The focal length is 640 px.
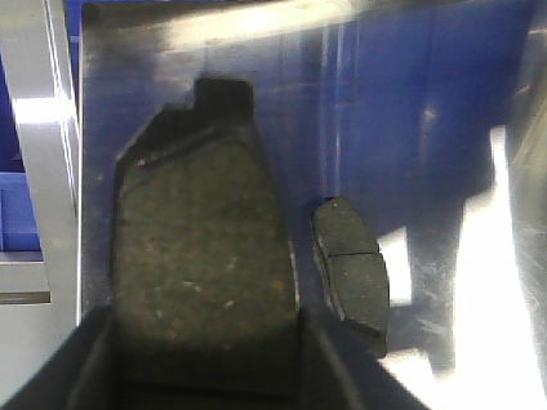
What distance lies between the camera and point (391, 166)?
0.467 m

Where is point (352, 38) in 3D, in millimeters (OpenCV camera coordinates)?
(70, -150, 580)

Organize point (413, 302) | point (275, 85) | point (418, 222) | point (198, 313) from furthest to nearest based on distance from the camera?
point (275, 85) > point (418, 222) > point (413, 302) > point (198, 313)

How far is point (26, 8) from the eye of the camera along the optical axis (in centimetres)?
54.1

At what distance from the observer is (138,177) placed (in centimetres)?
11.4

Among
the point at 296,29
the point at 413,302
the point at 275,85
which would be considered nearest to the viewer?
the point at 413,302

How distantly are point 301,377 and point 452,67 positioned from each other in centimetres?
50.4

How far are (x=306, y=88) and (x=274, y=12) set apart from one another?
0.382 ft

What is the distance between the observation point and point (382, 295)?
373 mm

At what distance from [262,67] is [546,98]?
0.236 metres

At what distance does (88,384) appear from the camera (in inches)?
3.48

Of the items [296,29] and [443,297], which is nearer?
[443,297]

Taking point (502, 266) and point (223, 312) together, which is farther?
point (502, 266)

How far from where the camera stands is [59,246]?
28.86 inches

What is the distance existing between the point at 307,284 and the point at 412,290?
63 millimetres

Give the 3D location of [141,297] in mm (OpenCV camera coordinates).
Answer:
(-23, 16, 108)

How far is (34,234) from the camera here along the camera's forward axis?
3.048 feet

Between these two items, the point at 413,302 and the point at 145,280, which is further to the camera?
the point at 413,302

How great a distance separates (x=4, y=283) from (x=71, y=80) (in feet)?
1.680

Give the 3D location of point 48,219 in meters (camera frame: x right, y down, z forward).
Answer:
(-0.258, 0.018, 0.707)

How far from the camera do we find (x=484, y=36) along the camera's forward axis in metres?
0.612

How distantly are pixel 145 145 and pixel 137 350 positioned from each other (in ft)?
0.123

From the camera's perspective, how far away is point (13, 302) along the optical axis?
3.353 ft
